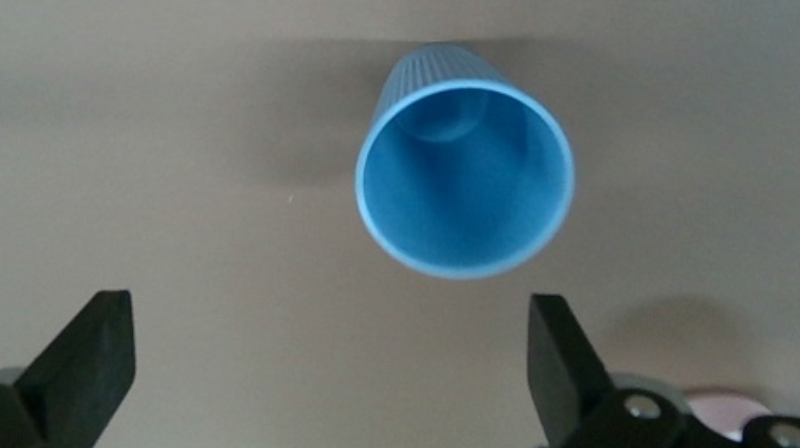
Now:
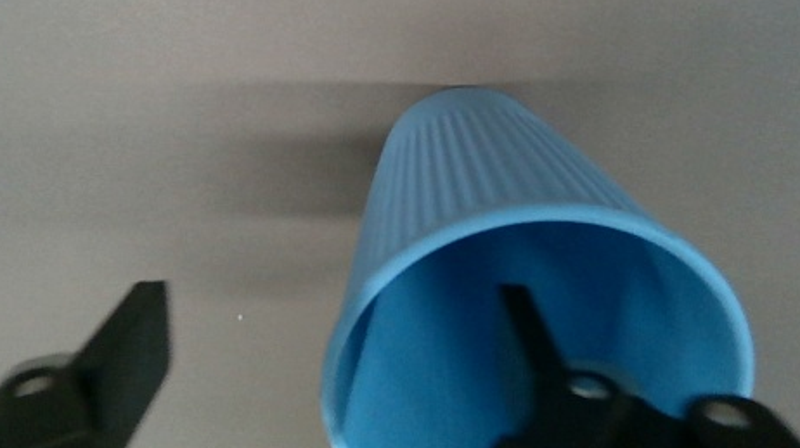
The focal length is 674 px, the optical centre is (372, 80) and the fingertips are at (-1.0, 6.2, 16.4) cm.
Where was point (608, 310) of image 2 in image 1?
[513, 170]
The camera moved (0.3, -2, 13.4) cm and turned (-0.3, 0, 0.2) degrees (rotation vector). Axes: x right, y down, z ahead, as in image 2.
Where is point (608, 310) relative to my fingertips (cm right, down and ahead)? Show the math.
Match in image 1: (513, 170)
Lens distortion: small
With the camera's turn undone = (513, 170) rotated by (0.3, 0, -0.2) degrees = (513, 166)
Shift in y = 166 − 310 = -144 px
Pixels from centre = 166 − 80 = 86 px
Depth = (focal length × move down − pixels from centre × move ahead) / shift = (674 × (-2) − 86 × 13.4) / (-144) = (-1348 − 1152.4) / (-144) = -2500.4 / (-144) = 17.4 cm
Right of the camera = (x − centre x) × depth / focal length = (608 − 372) × 17.4 / 674 = 6.1 cm
Down from the camera = (y − centre y) × depth / focal length = (310 − 80) × 17.4 / 674 = 5.9 cm
Offset = (right, down, depth) − fingertips = (6.1, 5.9, 17.4) − (-1.0, 6.2, 16.4) = (7.1, -0.3, 1.0) cm
Would closing now pinch that exact spot? no
